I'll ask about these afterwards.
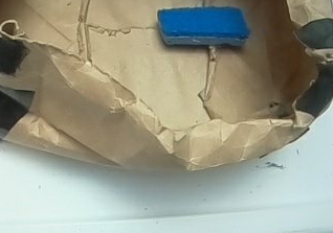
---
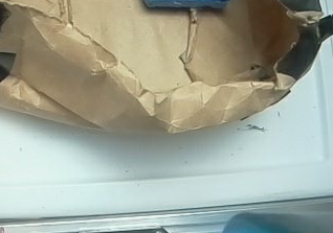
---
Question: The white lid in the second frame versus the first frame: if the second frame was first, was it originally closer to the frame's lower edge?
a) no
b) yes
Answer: a

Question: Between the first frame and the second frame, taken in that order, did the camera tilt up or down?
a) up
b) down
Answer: b

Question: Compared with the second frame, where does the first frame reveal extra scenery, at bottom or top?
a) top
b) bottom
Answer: a

